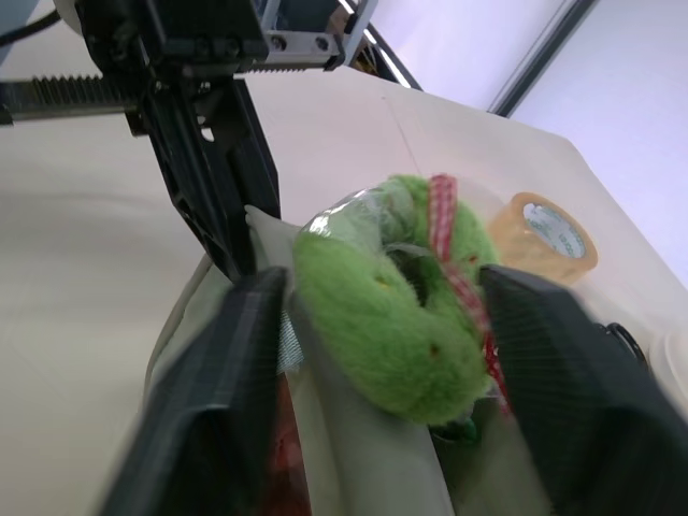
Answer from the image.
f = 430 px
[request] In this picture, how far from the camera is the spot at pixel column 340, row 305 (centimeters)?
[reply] 9.8 centimeters.
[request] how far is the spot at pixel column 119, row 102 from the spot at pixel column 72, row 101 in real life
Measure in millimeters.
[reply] 14 millimeters.
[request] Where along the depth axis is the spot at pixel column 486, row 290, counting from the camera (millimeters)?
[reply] 97 millimeters.
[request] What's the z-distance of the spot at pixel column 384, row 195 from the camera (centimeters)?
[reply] 12.1 centimeters.
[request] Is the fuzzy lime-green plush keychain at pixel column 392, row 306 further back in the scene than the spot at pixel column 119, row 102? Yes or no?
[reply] No.
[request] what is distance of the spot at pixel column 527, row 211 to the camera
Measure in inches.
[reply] 16.6 inches.
